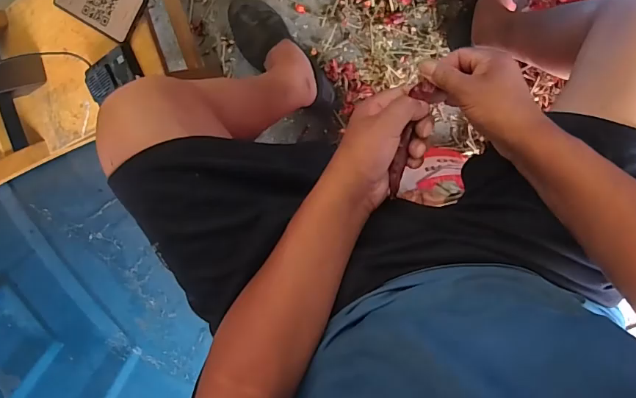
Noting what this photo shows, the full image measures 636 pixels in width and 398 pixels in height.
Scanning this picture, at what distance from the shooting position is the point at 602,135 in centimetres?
37.5

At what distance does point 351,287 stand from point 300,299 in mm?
59

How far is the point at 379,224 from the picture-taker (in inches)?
17.90

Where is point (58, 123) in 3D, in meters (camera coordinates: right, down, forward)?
(-0.414, -0.118, 0.619)

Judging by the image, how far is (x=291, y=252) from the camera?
0.394m

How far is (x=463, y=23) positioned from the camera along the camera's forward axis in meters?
0.791

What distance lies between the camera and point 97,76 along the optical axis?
544 millimetres

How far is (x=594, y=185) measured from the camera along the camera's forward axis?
321mm

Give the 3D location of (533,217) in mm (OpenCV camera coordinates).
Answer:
(217, 19, 418)

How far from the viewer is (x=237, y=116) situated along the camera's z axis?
0.528 metres

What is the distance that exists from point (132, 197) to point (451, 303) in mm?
312

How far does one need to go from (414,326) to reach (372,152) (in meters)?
0.157

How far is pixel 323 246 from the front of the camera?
1.307 ft

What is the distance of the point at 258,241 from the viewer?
455mm

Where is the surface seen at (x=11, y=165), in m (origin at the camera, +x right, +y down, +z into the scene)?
(-0.465, -0.052, 0.561)
